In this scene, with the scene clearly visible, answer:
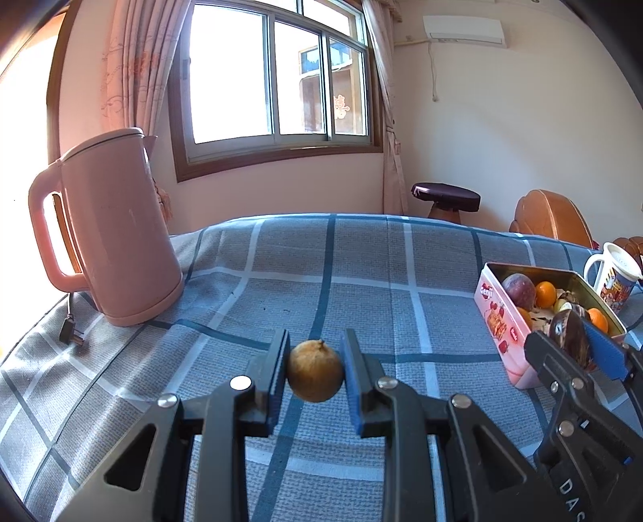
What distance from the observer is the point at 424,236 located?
306 millimetres

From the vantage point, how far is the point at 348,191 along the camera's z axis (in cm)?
182.8

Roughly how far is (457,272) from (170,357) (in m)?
0.342

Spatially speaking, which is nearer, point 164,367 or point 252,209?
point 164,367

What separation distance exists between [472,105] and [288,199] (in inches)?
77.74

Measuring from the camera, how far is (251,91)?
105.1 cm

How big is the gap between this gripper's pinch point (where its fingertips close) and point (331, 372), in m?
0.034

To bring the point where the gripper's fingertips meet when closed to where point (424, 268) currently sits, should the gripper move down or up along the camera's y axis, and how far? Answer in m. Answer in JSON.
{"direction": "up", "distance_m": 0.043}

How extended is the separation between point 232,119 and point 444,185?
5.837 feet

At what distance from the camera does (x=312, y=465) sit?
121 millimetres

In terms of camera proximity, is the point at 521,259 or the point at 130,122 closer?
the point at 521,259

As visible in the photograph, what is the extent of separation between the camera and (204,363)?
0.643ft

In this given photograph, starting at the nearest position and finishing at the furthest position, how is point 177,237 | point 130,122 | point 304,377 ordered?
point 304,377
point 177,237
point 130,122

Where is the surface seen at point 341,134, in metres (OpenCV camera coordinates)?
(0.211, -1.078, 1.661)

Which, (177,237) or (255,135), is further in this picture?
(255,135)

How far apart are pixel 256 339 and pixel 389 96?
2.347 meters

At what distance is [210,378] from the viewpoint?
0.181 metres

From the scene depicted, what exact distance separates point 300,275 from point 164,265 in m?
0.177

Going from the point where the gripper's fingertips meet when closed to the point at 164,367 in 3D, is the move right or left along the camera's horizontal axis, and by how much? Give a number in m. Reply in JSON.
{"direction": "left", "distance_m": 0.133}

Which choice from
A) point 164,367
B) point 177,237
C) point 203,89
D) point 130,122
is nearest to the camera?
point 164,367

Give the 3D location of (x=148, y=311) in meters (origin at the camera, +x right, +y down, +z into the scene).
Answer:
(-0.204, 0.046, 0.251)

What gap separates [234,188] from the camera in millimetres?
1111

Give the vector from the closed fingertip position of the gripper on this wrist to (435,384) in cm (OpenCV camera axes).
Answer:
(9.7, 5.4, 3.6)

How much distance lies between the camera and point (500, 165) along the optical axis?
1.622 meters

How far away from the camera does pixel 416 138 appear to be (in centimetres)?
203.0

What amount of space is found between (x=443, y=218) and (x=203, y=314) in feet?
6.529

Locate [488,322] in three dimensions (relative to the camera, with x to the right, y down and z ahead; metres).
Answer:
(0.190, 0.052, 0.215)
